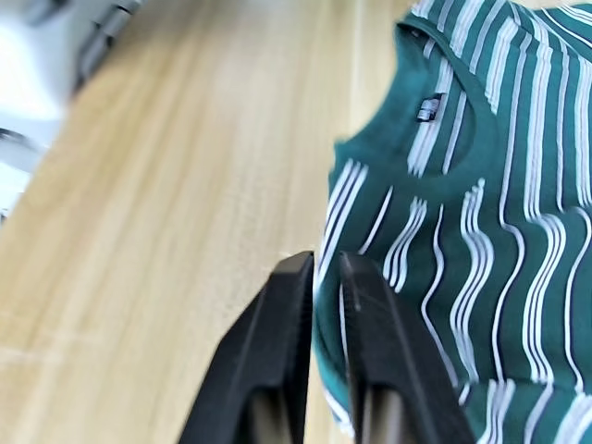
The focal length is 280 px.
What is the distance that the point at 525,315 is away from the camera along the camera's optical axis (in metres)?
0.14

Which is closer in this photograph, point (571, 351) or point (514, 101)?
point (571, 351)

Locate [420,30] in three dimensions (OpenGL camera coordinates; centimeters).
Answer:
(9.8, 17.0, -23.0)

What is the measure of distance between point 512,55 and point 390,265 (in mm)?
233

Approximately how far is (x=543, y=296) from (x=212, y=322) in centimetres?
17.0

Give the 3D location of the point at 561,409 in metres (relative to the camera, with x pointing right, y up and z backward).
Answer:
(0.117, -0.077, -0.123)

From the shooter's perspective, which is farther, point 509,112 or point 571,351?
point 509,112

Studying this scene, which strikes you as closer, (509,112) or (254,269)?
(254,269)

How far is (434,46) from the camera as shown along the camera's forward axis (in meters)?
0.23

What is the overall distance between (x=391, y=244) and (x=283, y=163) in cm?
8.0

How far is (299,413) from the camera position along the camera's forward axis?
0.06m

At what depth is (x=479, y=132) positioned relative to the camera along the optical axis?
0.614 ft

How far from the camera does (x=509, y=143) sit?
188 millimetres

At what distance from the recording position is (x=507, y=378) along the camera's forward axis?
13.0cm

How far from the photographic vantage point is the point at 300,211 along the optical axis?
15.8 centimetres

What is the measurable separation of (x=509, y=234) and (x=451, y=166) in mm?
52

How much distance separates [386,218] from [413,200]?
0.89 inches

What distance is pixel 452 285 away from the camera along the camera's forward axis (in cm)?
14.4

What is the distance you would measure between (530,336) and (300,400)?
136 mm

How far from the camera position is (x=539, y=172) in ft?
0.60

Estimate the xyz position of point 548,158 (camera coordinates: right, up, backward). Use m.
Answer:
(0.168, 0.054, -0.189)
